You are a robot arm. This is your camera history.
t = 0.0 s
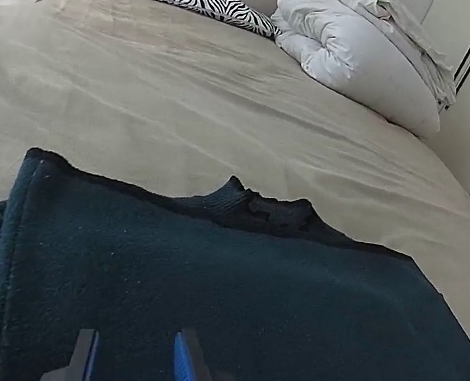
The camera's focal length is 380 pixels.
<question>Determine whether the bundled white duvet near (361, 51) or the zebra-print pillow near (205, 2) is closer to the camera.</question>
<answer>the bundled white duvet</answer>
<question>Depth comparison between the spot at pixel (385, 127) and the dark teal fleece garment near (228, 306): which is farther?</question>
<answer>the spot at pixel (385, 127)</answer>
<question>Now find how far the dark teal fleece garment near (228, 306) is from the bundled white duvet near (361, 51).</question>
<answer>1.100 meters</answer>
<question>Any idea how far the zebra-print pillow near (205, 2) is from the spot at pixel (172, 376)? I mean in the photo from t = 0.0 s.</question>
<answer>1.455 meters</answer>
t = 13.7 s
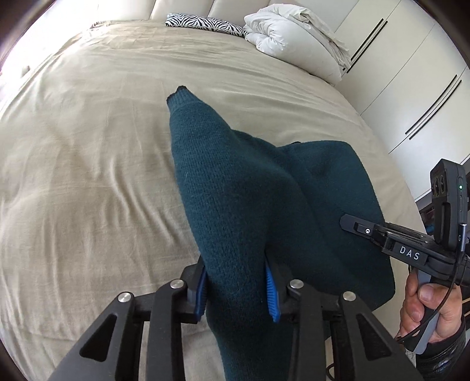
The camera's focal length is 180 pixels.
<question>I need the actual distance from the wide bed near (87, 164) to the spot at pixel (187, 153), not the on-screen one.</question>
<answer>0.139 meters</answer>
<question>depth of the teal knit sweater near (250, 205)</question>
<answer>0.107 meters</answer>
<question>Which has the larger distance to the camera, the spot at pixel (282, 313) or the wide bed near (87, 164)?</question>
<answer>the wide bed near (87, 164)</answer>
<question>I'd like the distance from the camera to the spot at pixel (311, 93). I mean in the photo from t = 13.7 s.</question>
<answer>0.565 meters</answer>
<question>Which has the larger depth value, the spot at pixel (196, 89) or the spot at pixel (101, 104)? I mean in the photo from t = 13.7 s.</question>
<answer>the spot at pixel (196, 89)</answer>
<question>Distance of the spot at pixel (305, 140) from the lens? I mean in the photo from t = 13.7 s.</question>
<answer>0.324 meters</answer>
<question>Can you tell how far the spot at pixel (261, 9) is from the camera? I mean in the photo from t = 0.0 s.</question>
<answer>1.687 meters</answer>
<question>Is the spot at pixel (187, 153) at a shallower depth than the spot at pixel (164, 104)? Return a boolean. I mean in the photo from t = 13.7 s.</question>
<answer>true</answer>
